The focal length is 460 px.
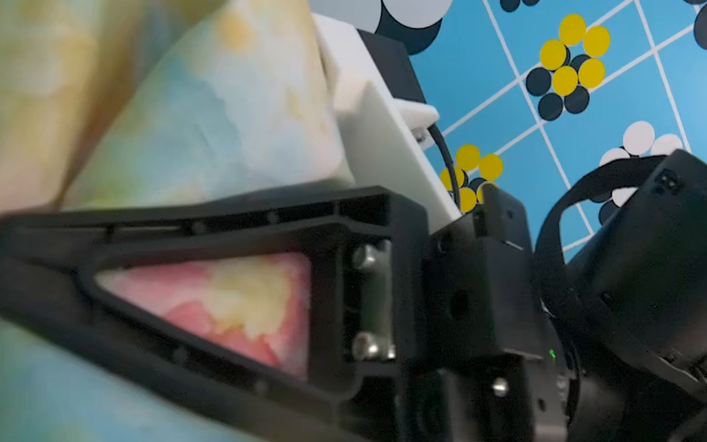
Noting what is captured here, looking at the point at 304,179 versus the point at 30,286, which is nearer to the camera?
the point at 30,286

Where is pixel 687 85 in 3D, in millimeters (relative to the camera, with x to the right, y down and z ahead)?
(360, -137, 466)

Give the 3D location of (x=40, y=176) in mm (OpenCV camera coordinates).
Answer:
(-52, -6, 89)

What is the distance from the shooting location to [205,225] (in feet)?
0.33

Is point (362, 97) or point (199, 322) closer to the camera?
point (199, 322)

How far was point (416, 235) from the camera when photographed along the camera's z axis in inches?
4.69

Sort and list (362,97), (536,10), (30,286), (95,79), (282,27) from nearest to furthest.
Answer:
(30,286) → (95,79) → (282,27) → (362,97) → (536,10)

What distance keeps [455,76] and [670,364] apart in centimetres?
42.3

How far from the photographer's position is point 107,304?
0.08 m

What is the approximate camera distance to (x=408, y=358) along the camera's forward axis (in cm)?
10.0

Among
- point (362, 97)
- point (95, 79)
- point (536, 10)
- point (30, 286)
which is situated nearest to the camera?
point (30, 286)

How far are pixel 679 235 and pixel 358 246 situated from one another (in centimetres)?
10.4

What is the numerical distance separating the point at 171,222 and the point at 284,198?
0.02 metres

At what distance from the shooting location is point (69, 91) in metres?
0.09

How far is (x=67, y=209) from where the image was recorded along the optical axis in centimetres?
9.1

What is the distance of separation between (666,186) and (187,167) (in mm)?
140

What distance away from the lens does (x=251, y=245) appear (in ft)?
0.33

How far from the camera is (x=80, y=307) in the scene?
0.08 m

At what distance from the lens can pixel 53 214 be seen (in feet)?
0.28

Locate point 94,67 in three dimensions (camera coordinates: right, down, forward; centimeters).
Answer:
(-4.8, -2.6, 10.0)

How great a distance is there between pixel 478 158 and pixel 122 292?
0.49 meters

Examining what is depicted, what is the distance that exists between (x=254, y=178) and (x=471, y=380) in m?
0.06

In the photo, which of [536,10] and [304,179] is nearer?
[304,179]
